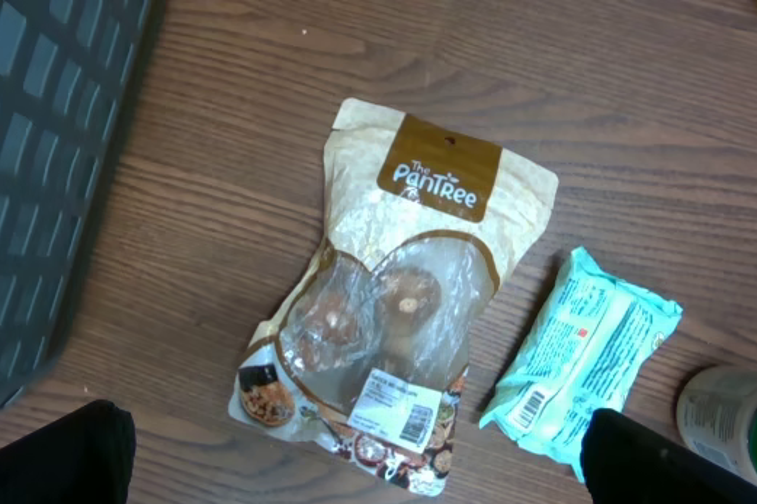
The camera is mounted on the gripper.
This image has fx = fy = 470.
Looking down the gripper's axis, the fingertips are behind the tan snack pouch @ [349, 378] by 15 centimetres.
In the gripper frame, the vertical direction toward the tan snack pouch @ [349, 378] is down.
